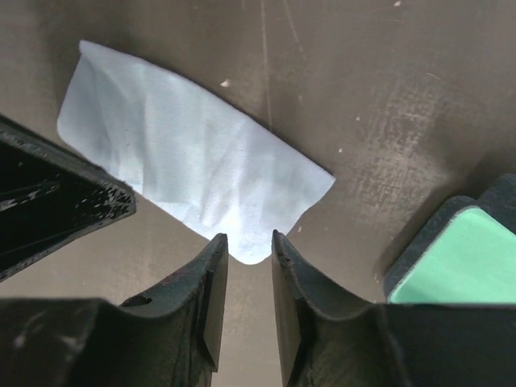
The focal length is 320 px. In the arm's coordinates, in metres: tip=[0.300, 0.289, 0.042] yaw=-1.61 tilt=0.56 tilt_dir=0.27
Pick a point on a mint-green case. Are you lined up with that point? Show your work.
Mint-green case: pixel (451, 258)
Where the gripper would land: (259, 217)
Offset right in the image ≈ 0.102 m
Offset up in the image ≈ -0.014 m
Image right, in the arm's axes = (cos(yaw), sin(yaw)) = (cos(-1.61), sin(-1.61)) = (-0.039, -0.999)
Image up, in the arm's axes = (-sin(yaw), cos(yaw)) = (0.999, -0.039)
Move = offset right × image right + offset up × image up = 0.102 × (-0.039, -0.999) + (-0.014) × (0.999, -0.039) = (-0.018, -0.101) m
New position = tip + move = (0.300, 0.289) + (-0.018, -0.101) = (0.282, 0.188) m
Distance to move = √((-0.018)² + (-0.101)²) = 0.103 m
Lined up (within 0.02 m)? 0.103 ≥ 0.02, so no
